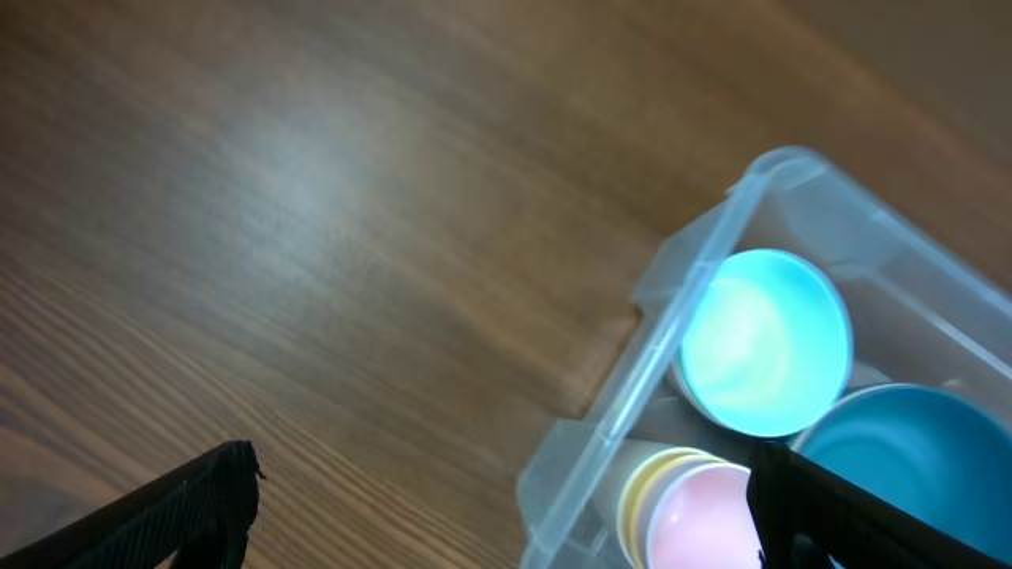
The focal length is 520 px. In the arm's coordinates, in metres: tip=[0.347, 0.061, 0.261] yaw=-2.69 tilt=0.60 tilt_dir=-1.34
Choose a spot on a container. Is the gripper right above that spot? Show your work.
Container: at (928, 313)
Where the gripper would land: (447, 383)
Offset right in the picture ≈ 0.293 m
Offset up in the picture ≈ 0.048 m
Picture right, in the arm's axes = (cos(yaw), sin(yaw)) = (cos(-2.69), sin(-2.69)) = (-0.900, -0.436)
Picture up, in the arm's axes = (-sin(yaw), cos(yaw)) = (0.436, -0.900)
Move = offset right * picture right + offset up * picture up = 0.293 * (-0.900, -0.436) + 0.048 * (0.436, -0.900) = (-0.243, -0.171) m
New position = tip + move = (0.347, 0.061) + (-0.243, -0.171) = (0.104, -0.110) m
Length of the move = sqrt((-0.243)^2 + (-0.171)^2) = 0.297 m
Lined up (within 0.02 m)? 0.297 >= 0.02, so no
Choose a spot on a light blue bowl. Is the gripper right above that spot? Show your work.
Light blue bowl: at (767, 345)
Where the gripper would land: (447, 383)
Offset right in the picture ≈ 0.233 m
Offset up in the picture ≈ 0.028 m
Picture right, in the arm's axes = (cos(yaw), sin(yaw)) = (cos(-2.69), sin(-2.69)) = (-0.900, -0.436)
Picture up, in the arm's axes = (-sin(yaw), cos(yaw)) = (0.436, -0.900)
Move = offset right * picture right + offset up * picture up = 0.233 * (-0.900, -0.436) + 0.028 * (0.436, -0.900) = (-0.197, -0.127) m
New position = tip + move = (0.347, 0.061) + (-0.197, -0.127) = (0.150, -0.066) m
Length of the move = sqrt((-0.197)^2 + (-0.127)^2) = 0.234 m
Lined up (within 0.02 m)? 0.234 >= 0.02, so no
